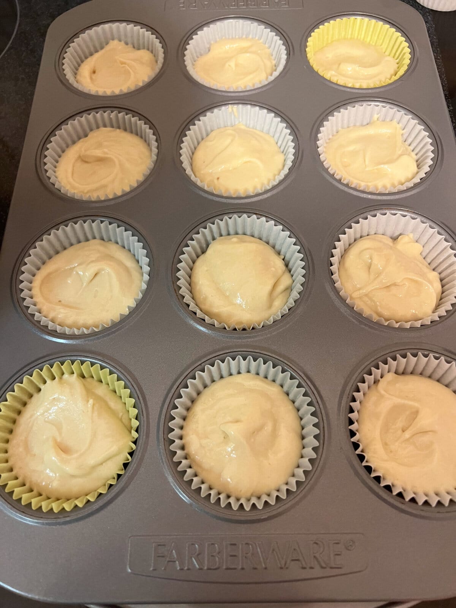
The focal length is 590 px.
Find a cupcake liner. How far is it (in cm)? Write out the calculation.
Position in the image: (233, 371)
Edges: (205, 367), (286, 494)
Apparent span = √((286 − 205)² + (494 − 367)²) = 151 px
Actual span ≈ 6.8 cm
Depth = focal length × actual span ÷ apparent span = 590 × 6.8 ÷ 151 = 26.6 cm
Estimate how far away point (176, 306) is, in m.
0.284
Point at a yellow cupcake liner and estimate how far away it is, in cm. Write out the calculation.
Position in the image: (365, 35)
Edges: (309, 38), (409, 50)
Apparent span = √((409 − 309)² + (50 − 38)²) = 101 px
Actual span ≈ 6.5 cm
Depth = focal length × actual span ÷ apparent span = 590 × 6.5 ÷ 101 = 38.0 cm
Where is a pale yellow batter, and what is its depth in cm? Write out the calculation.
Position in the image: (70, 437)
Edges: (26, 482), (114, 393)
Apparent span = √((114 − 26)² + (482 − 393)²) = 125 px
Actual span ≈ 5.6 cm
Depth = focal length × actual span ÷ apparent span = 590 × 5.6 ÷ 125 = 26.4 cm
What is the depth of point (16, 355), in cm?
27.7
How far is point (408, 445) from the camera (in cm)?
26.0
